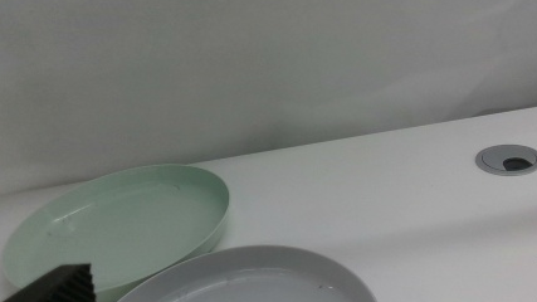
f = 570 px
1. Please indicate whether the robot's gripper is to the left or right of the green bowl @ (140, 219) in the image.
right
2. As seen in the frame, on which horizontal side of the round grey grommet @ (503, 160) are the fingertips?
left
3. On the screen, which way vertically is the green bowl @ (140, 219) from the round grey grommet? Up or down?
down
